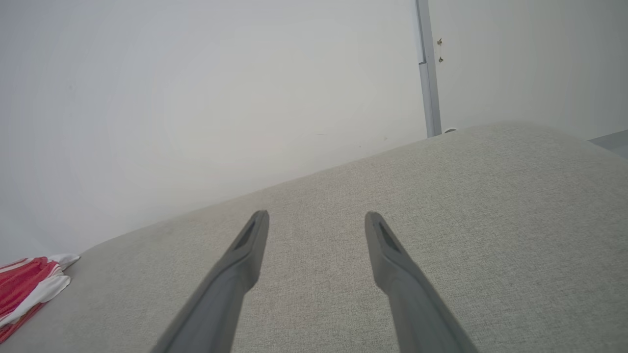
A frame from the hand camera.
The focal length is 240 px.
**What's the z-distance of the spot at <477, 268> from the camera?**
20.9 cm

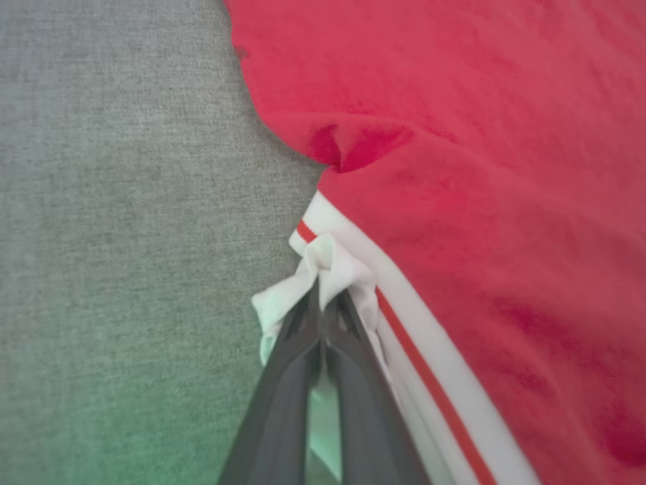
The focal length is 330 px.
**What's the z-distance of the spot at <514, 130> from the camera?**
13.4 cm

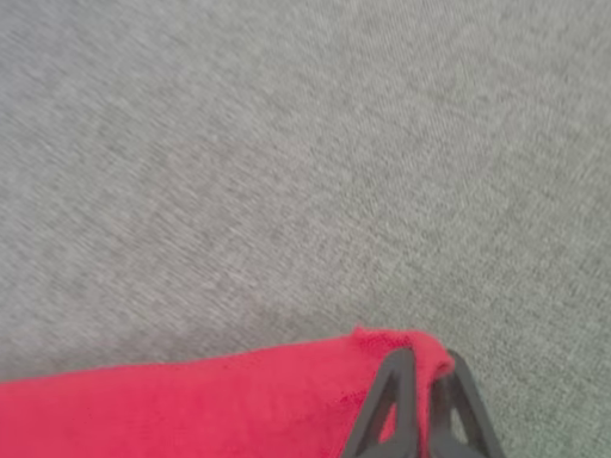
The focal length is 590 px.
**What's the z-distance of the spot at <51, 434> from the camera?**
15.2 cm

